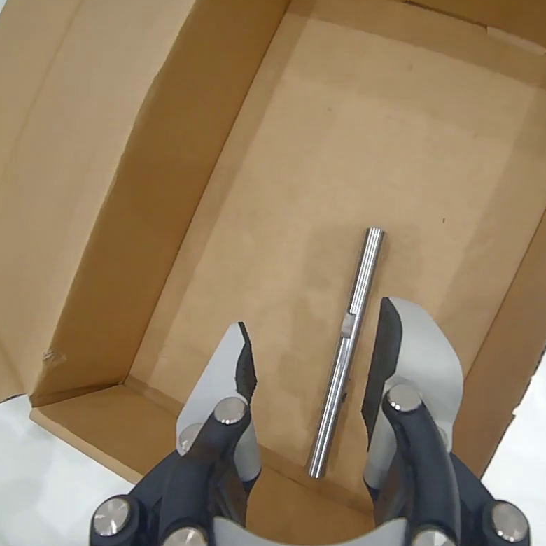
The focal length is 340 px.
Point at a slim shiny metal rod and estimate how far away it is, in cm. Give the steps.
Pixel: (348, 344)
Opposite edges: (315, 478), (375, 228)
Span in the image = sqrt((375 - 315)^2 + (478 - 228)^2) = 257 px
Real span: about 15.1 cm
Depth = focal length * real span / span in the image = 340 * 15.1 / 257 = 20.0 cm
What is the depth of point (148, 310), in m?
0.226
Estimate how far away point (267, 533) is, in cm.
16.2
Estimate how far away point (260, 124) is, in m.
0.233
